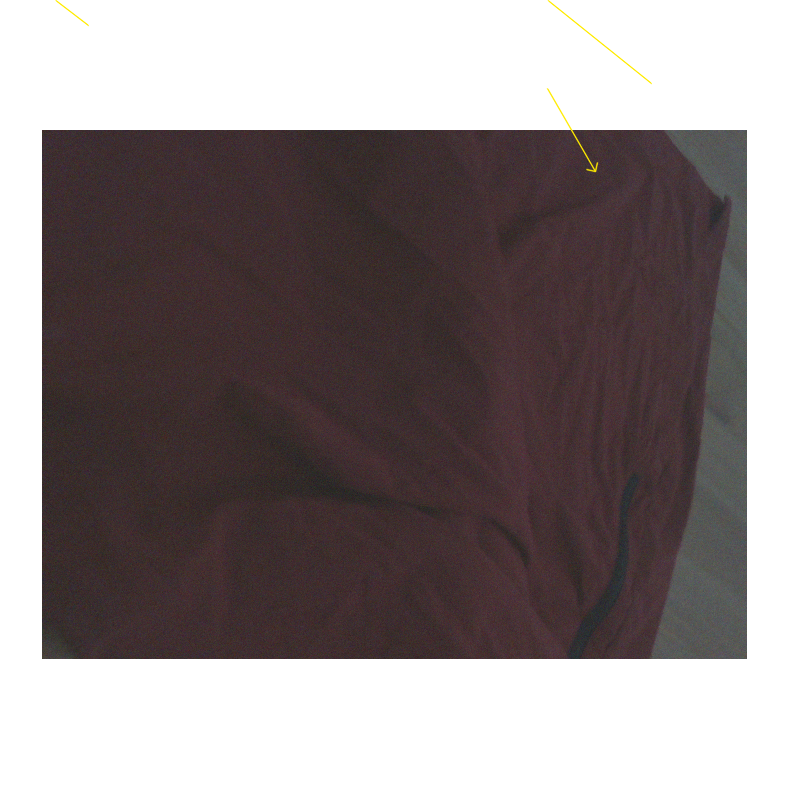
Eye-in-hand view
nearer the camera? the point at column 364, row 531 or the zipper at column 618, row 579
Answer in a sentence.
From the camera's viewpoint, the closer of the point at column 364, row 531 and the zipper at column 618, row 579 is the point at column 364, row 531.
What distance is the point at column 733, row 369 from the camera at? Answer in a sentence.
The scene depth at the point at column 733, row 369 is 443mm.
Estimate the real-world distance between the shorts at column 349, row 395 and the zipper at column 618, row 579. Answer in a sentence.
The distance from the shorts at column 349, row 395 to the zipper at column 618, row 579 is 185mm.
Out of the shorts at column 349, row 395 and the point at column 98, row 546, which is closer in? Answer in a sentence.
Between the point at column 98, row 546 and the shorts at column 349, row 395, the nearer to the camera turns out to be the point at column 98, row 546.
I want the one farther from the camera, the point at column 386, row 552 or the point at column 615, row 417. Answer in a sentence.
Ranking the point at column 386, row 552 and the point at column 615, row 417 by depth, the farther comes out as the point at column 615, row 417.
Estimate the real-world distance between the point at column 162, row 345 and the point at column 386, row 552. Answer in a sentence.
As the crow flies, the point at column 162, row 345 to the point at column 386, row 552 is 112mm.
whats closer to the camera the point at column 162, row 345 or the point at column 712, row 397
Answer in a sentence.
Comparing how far the point at column 162, row 345 and the point at column 712, row 397 are from the camera, the nearer is the point at column 162, row 345.
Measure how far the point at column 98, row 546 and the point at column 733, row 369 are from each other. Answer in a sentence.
The distance of the point at column 98, row 546 from the point at column 733, row 369 is about 401mm.
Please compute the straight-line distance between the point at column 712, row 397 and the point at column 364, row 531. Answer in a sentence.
Between the point at column 712, row 397 and the point at column 364, row 531, the distance is 279mm.
